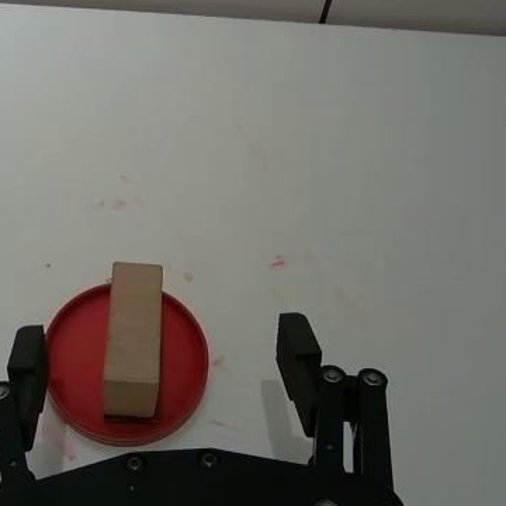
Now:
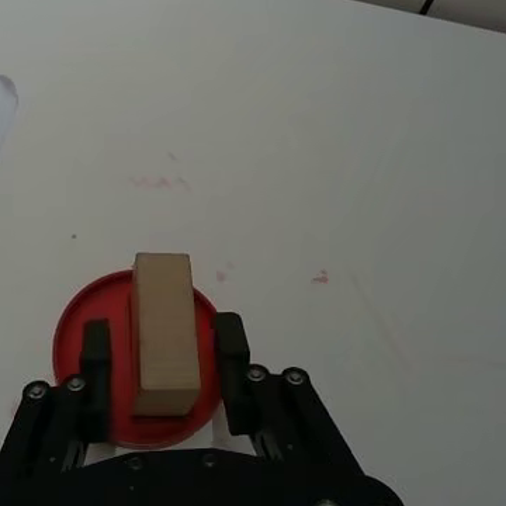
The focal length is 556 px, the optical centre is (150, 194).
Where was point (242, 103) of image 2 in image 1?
[175, 128]
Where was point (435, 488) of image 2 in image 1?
[404, 429]
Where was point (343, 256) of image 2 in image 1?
[289, 245]
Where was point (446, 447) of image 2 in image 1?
[407, 392]
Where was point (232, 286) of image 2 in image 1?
[196, 288]
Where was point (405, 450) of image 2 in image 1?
hidden
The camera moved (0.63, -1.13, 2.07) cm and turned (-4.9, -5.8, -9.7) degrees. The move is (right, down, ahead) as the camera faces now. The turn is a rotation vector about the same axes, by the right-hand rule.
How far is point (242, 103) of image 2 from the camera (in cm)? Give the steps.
Same point in image 1: (175, 128)
Lens distortion: small
With the camera's turn undone = (175, 128) rotated by (4.9, 5.8, 9.7) degrees = (248, 89)
Shift in y = 89 - 103 = -14 px
Pixels from centre = 89 - 194 = -105 px
Depth = (focal length × move down - pixels from centre × move ahead) / shift = (556 × (-1.13) - (-105) × 2.07) / (-14) = (-628.28 - (-217.35)) / (-14) = -410.93 / (-14) = 29.4 cm
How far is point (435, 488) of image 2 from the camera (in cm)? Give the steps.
Same point in image 1: (404, 429)
Lens distortion: small
With the camera's turn undone = (404, 429) rotated by (4.9, 5.8, 9.7) degrees = (424, 429)
Shift in y = 429 - 488 = -59 px
Pixels from centre = 429 - 194 = 235 px
Depth = (focal length × move down - pixels from centre × move ahead) / shift = (556 × (-1.13) - 235 × 2.07) / (-59) = (-628.28 - 486.45) / (-59) = -1114.73 / (-59) = 18.9 cm
